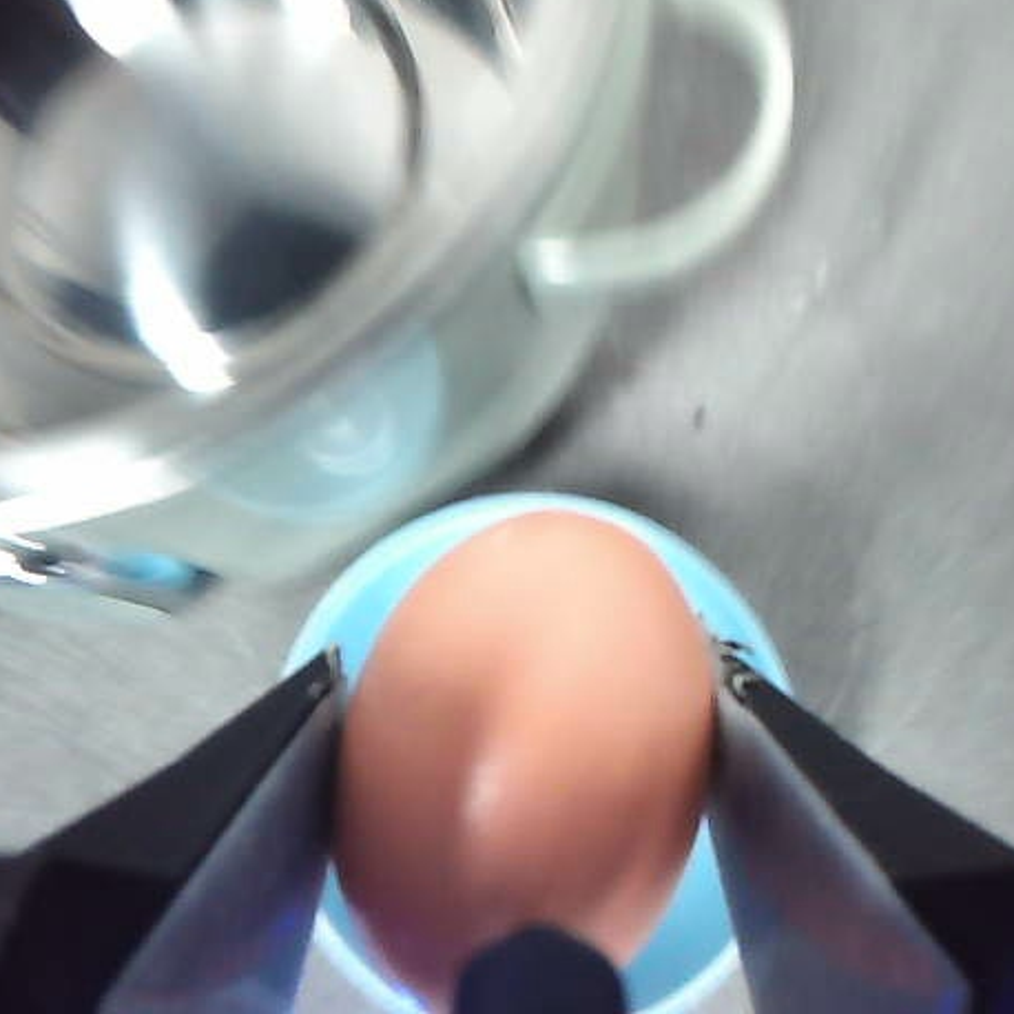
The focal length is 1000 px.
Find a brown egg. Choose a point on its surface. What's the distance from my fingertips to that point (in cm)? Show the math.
Where the fingertips would meet: at (523, 672), depth ≈ 13.4 cm
Brown egg: at (530, 725), depth ≈ 11.4 cm
Ahead = object depth - fingertip depth = 11.4 - 13.4 = -2.0 cm
Right of the fingertips ≈ 0.1 cm
Down from the fingertips ≈ 0.2 cm
Total distance = √(ahead² + right² + down²) = √((-2.0)² + 0.1² + 0.2²) = 2.0 cm
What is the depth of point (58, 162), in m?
0.285
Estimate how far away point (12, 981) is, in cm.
7.9
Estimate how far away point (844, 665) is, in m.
0.280
